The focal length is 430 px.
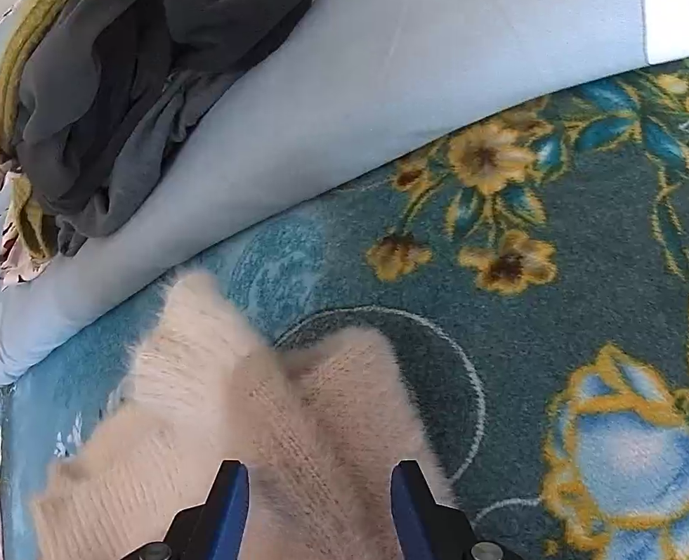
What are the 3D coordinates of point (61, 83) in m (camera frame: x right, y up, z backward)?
(-0.154, 0.121, -0.187)

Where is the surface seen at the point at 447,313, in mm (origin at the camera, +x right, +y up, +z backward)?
(44, -14, -181)

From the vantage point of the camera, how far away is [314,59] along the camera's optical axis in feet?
0.746

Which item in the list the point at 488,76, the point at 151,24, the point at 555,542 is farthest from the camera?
the point at 151,24

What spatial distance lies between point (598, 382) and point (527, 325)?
3.6 cm

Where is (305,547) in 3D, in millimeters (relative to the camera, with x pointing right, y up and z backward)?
(-12, -89, -123)

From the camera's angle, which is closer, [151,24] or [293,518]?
[293,518]

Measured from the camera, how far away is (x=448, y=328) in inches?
7.02

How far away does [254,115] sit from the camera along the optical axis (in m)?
0.240

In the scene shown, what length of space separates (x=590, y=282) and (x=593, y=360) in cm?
3.1

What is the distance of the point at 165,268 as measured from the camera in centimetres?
29.8

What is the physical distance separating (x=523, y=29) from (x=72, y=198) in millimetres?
298

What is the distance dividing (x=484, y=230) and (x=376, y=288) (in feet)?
0.190

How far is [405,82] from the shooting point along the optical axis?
190 mm

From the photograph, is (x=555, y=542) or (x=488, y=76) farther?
(x=488, y=76)

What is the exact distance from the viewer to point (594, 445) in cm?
12.9

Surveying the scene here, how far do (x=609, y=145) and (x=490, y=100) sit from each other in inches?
2.34

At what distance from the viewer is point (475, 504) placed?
5.67 inches

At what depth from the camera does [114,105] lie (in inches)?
9.39

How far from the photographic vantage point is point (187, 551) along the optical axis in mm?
70

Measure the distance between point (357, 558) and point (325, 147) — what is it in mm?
187

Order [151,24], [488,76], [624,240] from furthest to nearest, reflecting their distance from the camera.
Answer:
[151,24] > [488,76] > [624,240]

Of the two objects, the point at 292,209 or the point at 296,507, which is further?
the point at 292,209
